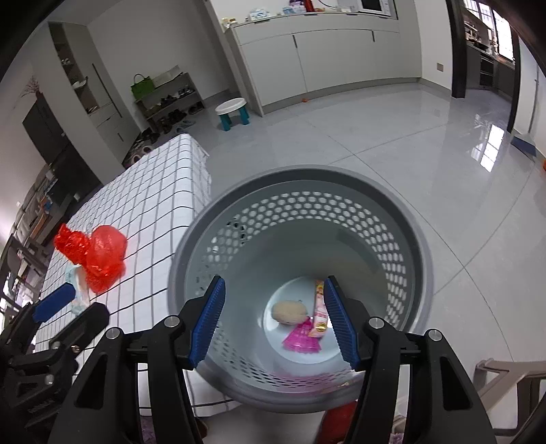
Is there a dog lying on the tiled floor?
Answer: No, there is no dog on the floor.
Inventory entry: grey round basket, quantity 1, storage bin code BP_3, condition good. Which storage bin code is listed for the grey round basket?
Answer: BP_3
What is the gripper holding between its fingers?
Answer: The gripper doesn't appear to be holding anything; its fingers are open.
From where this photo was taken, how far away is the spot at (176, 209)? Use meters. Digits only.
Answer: 0.311
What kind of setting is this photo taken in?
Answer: It is an indoor room with a shiny, light tiled floor and white cabinets.
